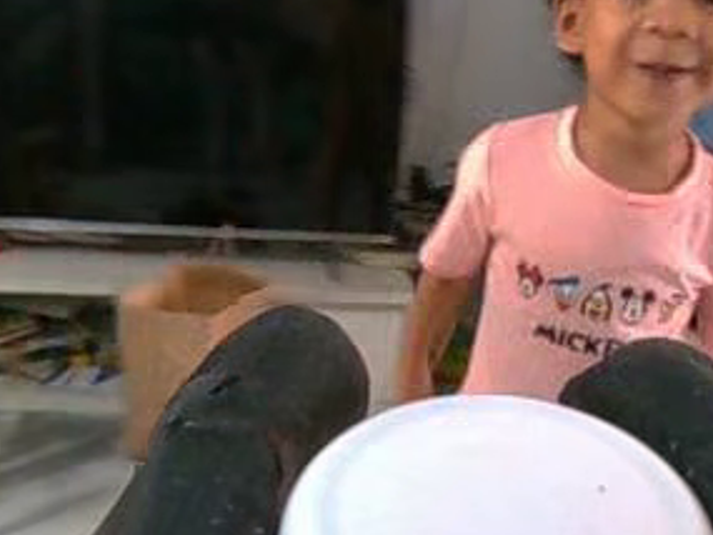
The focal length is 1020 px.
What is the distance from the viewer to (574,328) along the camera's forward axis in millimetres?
978

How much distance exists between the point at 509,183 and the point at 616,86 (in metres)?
0.159

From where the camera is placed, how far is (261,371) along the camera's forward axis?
0.260 feet

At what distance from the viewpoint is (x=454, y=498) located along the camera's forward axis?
2.62 inches

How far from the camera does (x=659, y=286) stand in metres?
0.953

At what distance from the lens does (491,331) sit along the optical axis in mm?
1033

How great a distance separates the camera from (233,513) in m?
0.066

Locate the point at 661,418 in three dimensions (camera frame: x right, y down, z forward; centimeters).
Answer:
(2.4, 1.2, 7.9)

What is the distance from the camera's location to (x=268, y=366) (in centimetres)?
8.0

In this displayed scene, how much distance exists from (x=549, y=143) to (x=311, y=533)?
933mm

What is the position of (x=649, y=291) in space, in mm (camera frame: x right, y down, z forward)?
(277, 23, 954)

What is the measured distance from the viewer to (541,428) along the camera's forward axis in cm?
7.3

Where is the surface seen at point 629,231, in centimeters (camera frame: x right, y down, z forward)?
(25.4, -3.4, 94.4)

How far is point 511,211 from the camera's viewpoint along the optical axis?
981 millimetres
